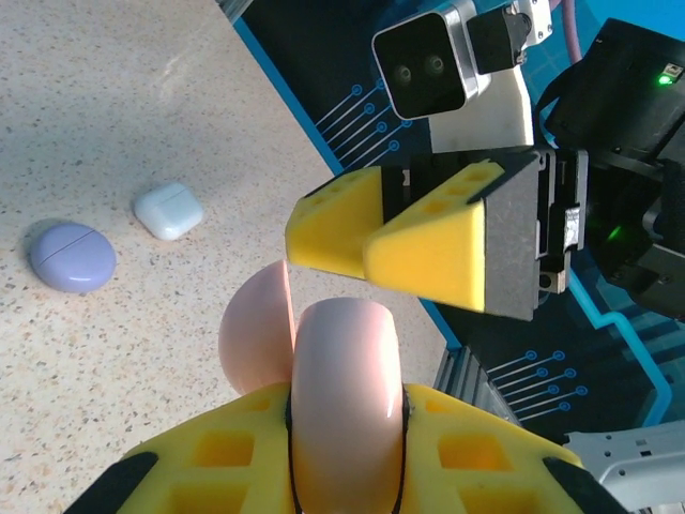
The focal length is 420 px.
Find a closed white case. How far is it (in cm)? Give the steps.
Position in the image: (168, 209)
Endpoints: (153, 188), (183, 233)
Size in pixels = √((183 - 153)² + (233 - 188)²) = 54 px
Actual size ≈ 4.5 cm
Distance = focal length × actual size / size in pixels = 420 × 4.5 / 54 = 35.0 cm
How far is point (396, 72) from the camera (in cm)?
19.2
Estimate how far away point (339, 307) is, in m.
0.08
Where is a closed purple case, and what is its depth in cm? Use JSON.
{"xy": [72, 257], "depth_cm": 26.7}
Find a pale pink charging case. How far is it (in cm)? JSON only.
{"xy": [345, 375], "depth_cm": 6.8}
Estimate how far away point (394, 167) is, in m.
0.20
